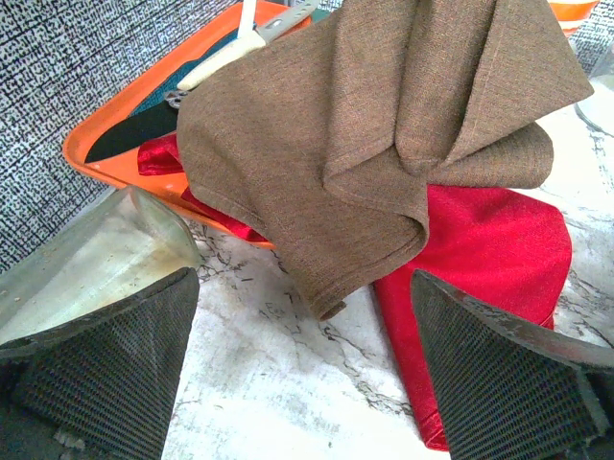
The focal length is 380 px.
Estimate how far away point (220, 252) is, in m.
0.25
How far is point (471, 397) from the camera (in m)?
0.10
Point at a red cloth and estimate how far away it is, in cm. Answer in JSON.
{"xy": [489, 249], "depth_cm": 22.7}
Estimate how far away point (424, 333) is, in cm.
13.3
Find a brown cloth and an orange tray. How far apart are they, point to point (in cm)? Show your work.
Brown cloth: at (384, 125), depth: about 22.9 cm
Orange tray: at (119, 170), depth: about 28.9 cm
Offset across the image: about 19.3 cm
Depth offset = 28.9 - 22.9 = 6.0 cm
Total distance = sqrt(offset across the image^2 + depth offset^2) = sqrt(19.3^2 + 6.0^2) = 20.2 cm
